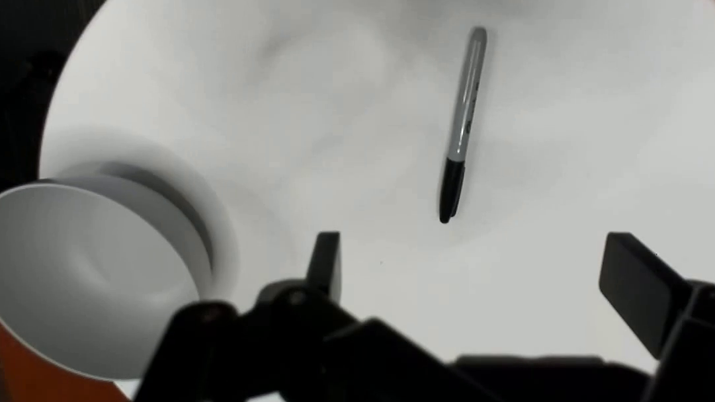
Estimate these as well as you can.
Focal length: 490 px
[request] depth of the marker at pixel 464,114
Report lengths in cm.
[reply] 32.2
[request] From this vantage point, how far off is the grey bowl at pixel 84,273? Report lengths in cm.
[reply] 42.2
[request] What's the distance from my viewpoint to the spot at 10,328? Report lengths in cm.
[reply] 38.5
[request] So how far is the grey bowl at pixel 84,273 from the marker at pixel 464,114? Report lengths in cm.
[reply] 34.0
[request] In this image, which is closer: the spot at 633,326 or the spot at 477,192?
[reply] spot at 633,326
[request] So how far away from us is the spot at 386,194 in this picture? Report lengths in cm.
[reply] 36.1
